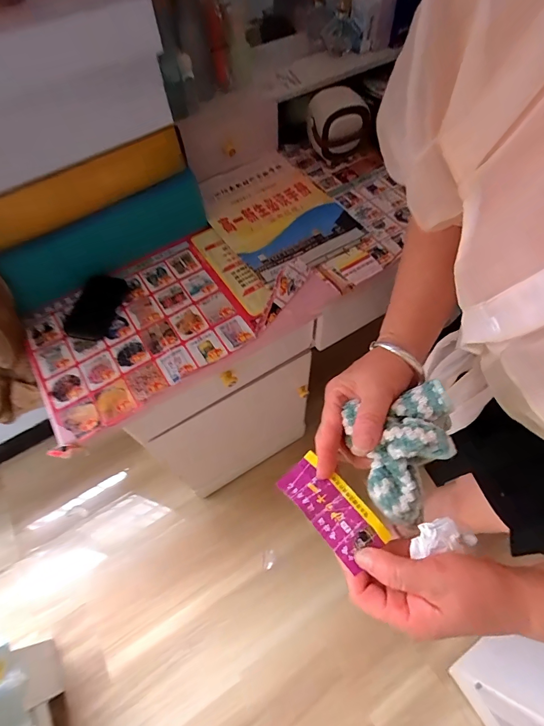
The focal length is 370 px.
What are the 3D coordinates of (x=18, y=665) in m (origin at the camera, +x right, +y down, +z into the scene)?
(-0.600, 0.717, 0.872)

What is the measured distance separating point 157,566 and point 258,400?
21.52 inches

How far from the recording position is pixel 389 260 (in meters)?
0.572

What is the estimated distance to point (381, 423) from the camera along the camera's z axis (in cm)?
27.9

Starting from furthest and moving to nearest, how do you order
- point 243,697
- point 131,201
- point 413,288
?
point 243,697
point 131,201
point 413,288

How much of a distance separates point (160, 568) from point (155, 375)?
79.8 centimetres

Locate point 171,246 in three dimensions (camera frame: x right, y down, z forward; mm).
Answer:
(-169, -197, 619)

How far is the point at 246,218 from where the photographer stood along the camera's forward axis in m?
0.639

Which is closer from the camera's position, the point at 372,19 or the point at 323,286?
the point at 323,286

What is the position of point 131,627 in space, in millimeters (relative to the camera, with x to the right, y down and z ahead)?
(-367, 694, 964)

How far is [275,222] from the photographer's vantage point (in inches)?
24.51

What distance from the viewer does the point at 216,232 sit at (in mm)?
630

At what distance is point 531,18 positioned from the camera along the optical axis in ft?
0.510

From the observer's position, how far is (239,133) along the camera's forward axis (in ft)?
2.179

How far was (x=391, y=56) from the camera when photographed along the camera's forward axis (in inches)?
28.10

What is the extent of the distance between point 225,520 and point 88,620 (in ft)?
1.451

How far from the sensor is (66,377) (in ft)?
1.652

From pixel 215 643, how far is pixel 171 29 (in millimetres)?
1251

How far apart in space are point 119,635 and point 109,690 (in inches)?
4.52

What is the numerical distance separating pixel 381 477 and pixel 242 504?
0.906 metres

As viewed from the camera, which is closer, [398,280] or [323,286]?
[398,280]

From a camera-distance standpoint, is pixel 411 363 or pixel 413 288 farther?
pixel 413 288

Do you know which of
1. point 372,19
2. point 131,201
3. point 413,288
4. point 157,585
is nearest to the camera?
point 413,288
